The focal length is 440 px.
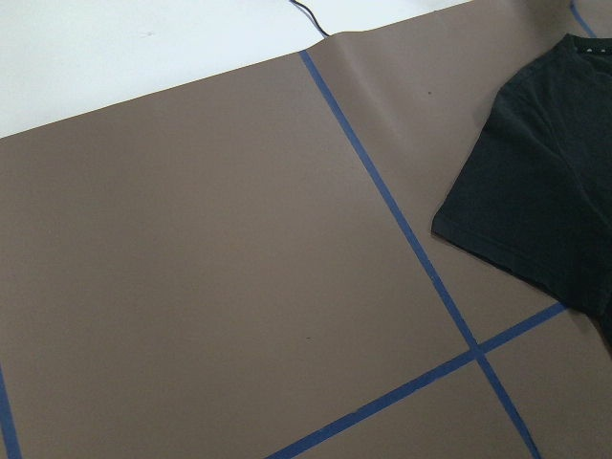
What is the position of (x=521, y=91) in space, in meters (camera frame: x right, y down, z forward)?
(0.270, -0.177, 0.558)

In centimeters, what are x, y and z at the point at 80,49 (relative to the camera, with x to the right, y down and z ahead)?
(-32.7, -26.6, 64.3)

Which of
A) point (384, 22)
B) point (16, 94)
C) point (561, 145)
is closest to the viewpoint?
point (561, 145)

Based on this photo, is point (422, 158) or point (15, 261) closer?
point (15, 261)

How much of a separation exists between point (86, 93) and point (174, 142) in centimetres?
22.6

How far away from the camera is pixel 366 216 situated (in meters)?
0.475

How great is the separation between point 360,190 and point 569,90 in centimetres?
32.0

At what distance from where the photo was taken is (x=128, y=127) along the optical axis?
488mm

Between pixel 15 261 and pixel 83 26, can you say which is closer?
pixel 15 261

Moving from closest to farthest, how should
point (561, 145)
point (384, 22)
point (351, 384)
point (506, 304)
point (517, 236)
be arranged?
point (351, 384)
point (506, 304)
point (517, 236)
point (561, 145)
point (384, 22)

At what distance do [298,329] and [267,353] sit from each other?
1.45 inches

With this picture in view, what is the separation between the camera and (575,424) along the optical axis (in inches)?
16.27

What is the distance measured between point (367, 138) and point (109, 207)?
0.289 m

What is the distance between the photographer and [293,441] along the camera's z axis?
0.386 meters

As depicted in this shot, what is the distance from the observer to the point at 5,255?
1.382 feet

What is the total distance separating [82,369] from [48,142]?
0.795 feet

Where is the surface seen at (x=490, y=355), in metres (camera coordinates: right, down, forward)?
(0.178, 0.119, 0.431)

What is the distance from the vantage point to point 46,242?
0.430 metres

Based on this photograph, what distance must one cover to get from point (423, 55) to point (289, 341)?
39.7 cm

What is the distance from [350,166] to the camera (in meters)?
0.496

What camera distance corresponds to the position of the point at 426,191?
0.493 meters

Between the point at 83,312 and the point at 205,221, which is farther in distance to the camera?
the point at 205,221

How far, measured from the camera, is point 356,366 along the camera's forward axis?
0.414 metres
